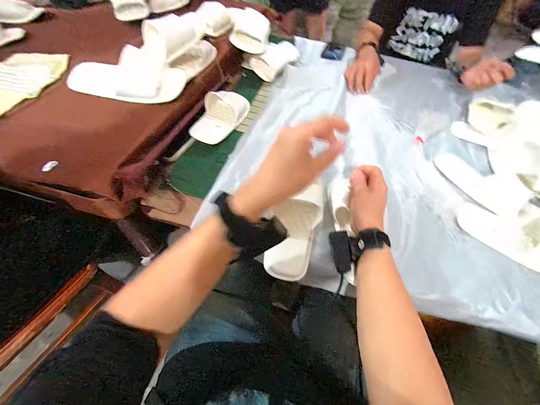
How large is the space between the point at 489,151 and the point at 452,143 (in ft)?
0.31

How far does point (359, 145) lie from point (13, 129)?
2.375ft

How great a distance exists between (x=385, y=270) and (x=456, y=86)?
2.876ft

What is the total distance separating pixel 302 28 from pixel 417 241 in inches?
60.00

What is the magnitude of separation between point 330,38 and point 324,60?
1.37 m

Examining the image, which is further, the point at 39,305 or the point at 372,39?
the point at 372,39

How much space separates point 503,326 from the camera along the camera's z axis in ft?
1.36

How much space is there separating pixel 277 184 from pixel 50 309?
693 mm

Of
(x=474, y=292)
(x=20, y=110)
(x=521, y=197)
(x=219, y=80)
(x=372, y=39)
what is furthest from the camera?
(x=372, y=39)

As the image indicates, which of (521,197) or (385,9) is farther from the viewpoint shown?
(385,9)

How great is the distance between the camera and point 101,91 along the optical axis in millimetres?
506

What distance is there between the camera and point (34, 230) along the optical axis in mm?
513

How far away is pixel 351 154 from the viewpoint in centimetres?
60.2

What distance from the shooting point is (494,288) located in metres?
0.43

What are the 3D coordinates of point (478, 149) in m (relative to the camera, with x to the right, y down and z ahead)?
(0.553, -0.140, 0.646)

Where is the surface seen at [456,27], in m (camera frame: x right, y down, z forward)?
(0.775, -0.729, 1.011)

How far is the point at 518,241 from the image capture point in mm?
483

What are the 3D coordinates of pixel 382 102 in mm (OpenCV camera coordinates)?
(355, -315, 766)

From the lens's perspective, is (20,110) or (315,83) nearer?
(20,110)

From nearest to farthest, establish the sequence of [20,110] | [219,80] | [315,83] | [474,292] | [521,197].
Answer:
[474,292]
[20,110]
[521,197]
[219,80]
[315,83]

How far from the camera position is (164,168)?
0.55 meters

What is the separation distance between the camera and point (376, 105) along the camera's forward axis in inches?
29.61

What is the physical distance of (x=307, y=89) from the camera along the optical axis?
765 mm
